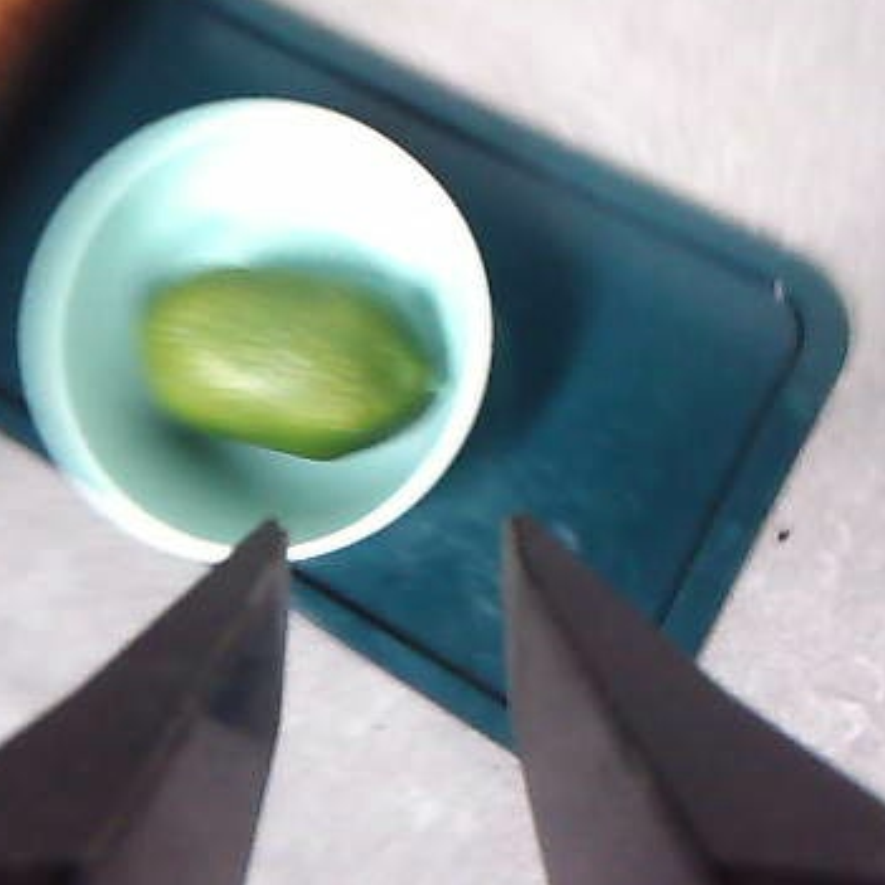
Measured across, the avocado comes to 47 mm.
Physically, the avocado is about 81 mm in length.
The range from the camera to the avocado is 292 mm.
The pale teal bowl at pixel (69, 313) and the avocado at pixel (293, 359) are 64 mm apart.
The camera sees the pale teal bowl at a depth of 305 mm.
